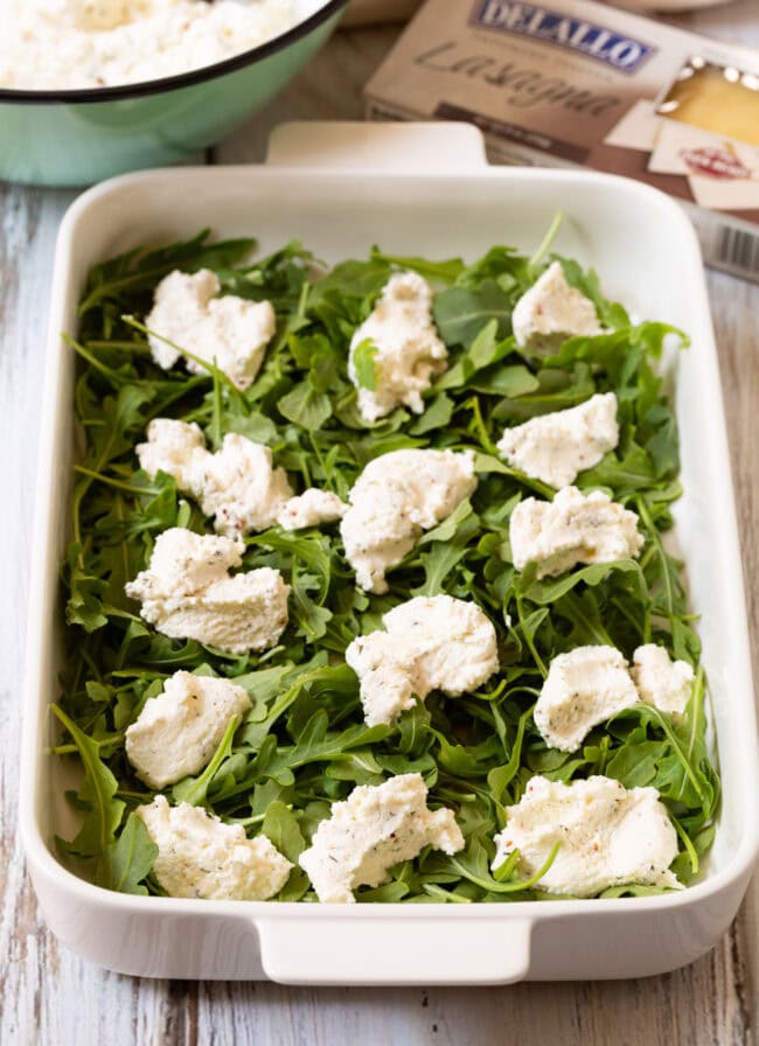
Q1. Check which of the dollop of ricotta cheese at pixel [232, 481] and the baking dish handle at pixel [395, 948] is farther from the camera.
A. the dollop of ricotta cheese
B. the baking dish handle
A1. A. the dollop of ricotta cheese

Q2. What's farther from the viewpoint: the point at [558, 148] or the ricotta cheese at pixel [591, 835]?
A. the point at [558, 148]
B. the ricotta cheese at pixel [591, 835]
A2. A. the point at [558, 148]

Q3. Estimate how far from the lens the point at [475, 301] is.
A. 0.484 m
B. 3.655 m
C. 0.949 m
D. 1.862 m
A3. C. 0.949 m

